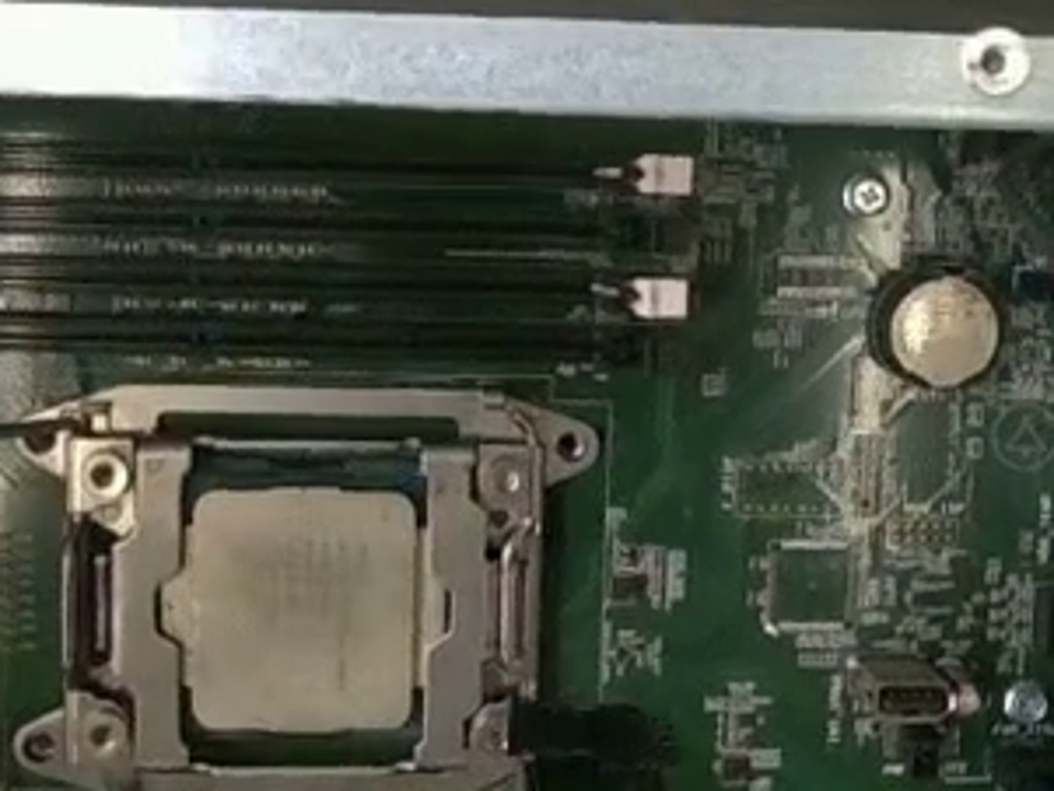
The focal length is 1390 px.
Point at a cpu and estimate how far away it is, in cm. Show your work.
Position in the image: (302, 593)
Edges: (162, 612), (418, 612)
Size in pixels = 418 - 162 = 256 px
Actual size: about 4.5 cm
Distance from the camera = focal length * actual size / size in pixels = 1390 * 4.5 / 256 = 24.4 cm
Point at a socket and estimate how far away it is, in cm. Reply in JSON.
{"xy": [106, 582], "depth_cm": 24.5}
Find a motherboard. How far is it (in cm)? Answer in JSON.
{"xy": [793, 498], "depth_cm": 25.8}
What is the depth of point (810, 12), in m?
0.100
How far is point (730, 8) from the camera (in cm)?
10.0
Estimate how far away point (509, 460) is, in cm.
24.8
